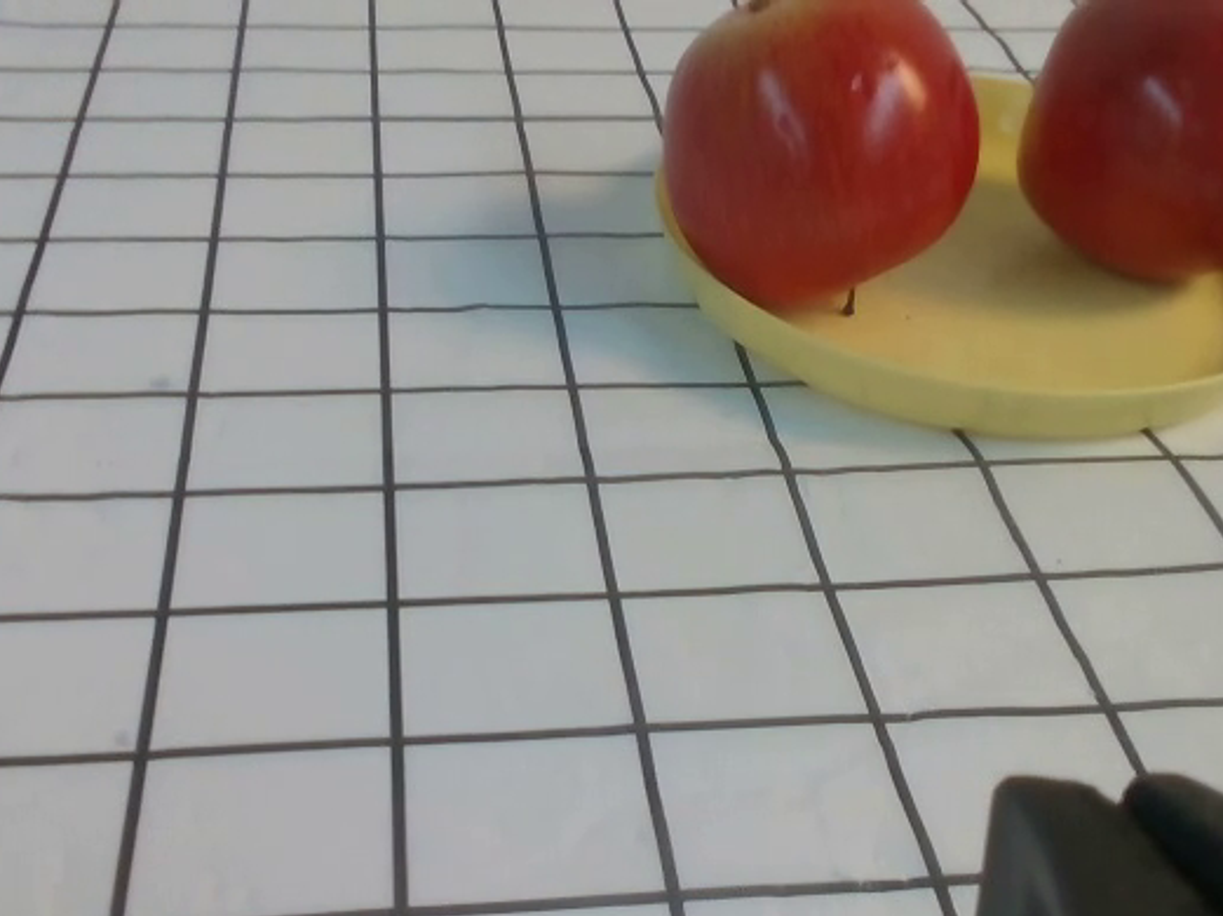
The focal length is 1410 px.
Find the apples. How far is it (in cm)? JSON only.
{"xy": [822, 146], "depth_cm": 33.9}
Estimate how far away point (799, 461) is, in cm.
34.5
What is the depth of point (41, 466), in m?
0.333
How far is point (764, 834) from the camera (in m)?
0.261
